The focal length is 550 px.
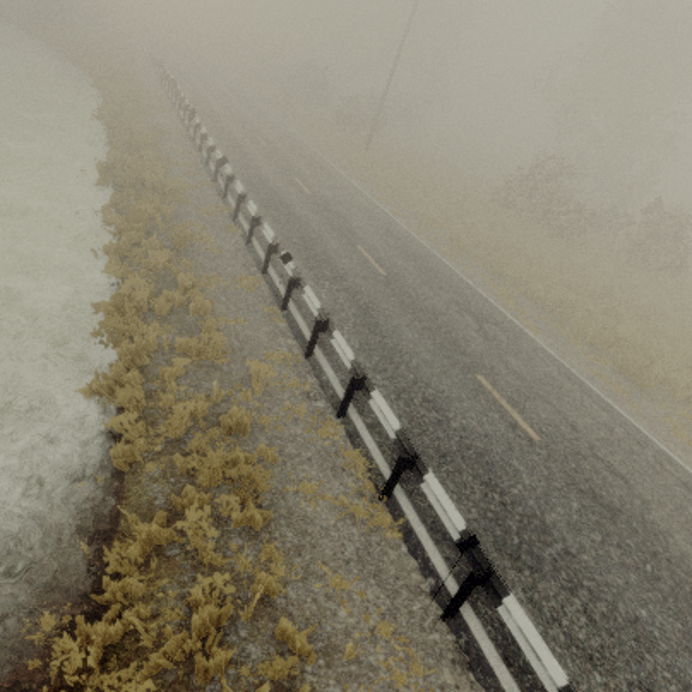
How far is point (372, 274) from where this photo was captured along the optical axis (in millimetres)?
16285

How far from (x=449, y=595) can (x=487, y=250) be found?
1796 centimetres

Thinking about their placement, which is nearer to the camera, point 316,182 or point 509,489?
point 509,489

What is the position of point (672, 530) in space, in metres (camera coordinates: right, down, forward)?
(5.46, 3.17, 9.60)

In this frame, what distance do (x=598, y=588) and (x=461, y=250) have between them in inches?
649

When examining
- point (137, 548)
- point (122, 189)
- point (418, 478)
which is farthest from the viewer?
point (122, 189)

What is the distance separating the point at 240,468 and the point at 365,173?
2542 cm

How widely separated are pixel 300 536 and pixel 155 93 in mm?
33991

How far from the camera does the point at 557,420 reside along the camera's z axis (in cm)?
1185

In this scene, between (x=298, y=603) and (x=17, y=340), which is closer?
(x=298, y=603)

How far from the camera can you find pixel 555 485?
381 inches

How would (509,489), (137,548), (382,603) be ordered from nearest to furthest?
(137,548)
(382,603)
(509,489)

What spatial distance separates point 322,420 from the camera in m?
9.47

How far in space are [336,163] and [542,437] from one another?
2372cm

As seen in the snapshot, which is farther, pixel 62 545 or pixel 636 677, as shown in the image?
pixel 636 677

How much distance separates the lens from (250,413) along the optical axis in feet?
30.2

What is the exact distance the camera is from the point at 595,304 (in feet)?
67.2
